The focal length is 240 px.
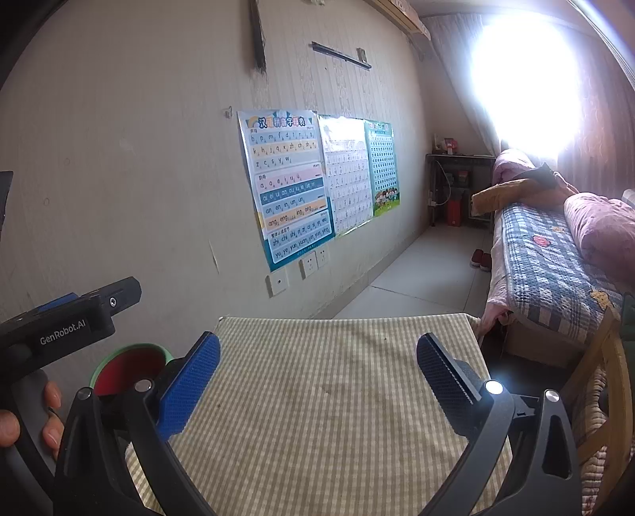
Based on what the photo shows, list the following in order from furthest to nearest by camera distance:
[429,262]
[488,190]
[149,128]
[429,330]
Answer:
[429,262]
[488,190]
[149,128]
[429,330]

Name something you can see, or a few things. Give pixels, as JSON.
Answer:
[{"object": "wooden chair", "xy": [619, 403]}]

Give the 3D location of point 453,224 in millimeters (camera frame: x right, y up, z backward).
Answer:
(1388, 445, -2191)

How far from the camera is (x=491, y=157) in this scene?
171.6 cm

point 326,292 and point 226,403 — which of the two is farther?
point 326,292

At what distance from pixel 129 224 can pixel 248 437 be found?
57.2 centimetres

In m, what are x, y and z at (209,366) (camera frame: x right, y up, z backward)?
(-0.051, -0.046, -0.100)

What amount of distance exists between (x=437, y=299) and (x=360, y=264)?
19.21 inches

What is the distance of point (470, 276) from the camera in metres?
1.36

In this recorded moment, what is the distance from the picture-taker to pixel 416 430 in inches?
9.87

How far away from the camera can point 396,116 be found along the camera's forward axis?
4.809ft

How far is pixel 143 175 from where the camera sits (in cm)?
48.9

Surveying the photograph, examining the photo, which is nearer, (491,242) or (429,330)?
(429,330)

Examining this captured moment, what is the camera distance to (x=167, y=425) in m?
0.06

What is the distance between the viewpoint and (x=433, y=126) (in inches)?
83.47

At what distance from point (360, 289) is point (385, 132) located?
40.49 inches

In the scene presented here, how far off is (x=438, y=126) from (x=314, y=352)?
8.915 ft

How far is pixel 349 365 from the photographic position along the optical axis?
386 millimetres
